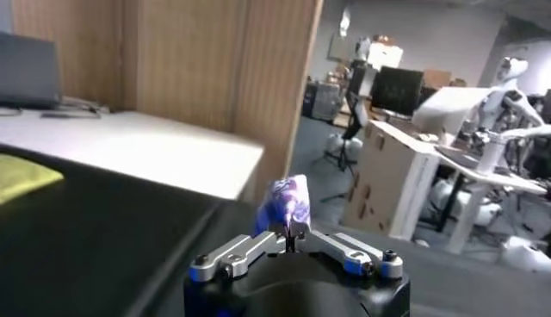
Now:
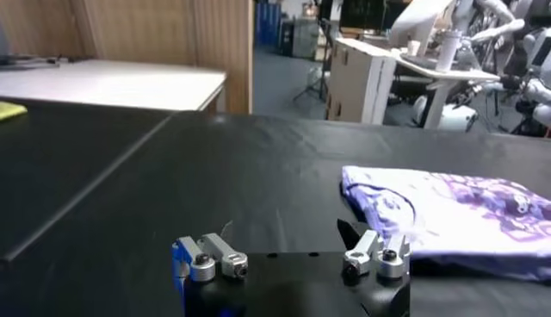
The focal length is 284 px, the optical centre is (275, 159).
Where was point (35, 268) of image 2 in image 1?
out of view
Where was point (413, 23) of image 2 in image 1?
[443, 112]
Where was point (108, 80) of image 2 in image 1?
[147, 142]
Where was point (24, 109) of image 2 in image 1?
[61, 176]
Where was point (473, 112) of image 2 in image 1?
[499, 207]
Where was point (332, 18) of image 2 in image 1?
[361, 94]
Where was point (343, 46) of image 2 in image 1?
[380, 132]
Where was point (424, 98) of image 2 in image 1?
[446, 184]
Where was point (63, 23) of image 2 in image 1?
[110, 70]
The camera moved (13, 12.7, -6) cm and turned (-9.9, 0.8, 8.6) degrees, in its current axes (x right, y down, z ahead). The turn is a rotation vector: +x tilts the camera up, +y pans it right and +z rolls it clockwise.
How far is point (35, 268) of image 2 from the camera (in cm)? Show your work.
Same point in image 1: out of view, so can't triangulate
Depth ≈ 30.9 cm
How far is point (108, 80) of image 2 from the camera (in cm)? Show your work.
Same point in image 1: (147, 142)
Lens distortion: small
Corrected for the turn = (147, 142) rotated by (9.9, -0.8, -8.6) degrees = (135, 112)
Parallax in y = 112 − 80 = 32 px
Pixels from centre = 112 − 159 = -47 px
Depth = (focal length × move down − pixels from centre × move ahead) ÷ parallax = (284 × 12.7 − (-47) × (-6)) ÷ 32 = (3606.8 − 282) ÷ 32 = 3324.8 ÷ 32 = 103.9 cm
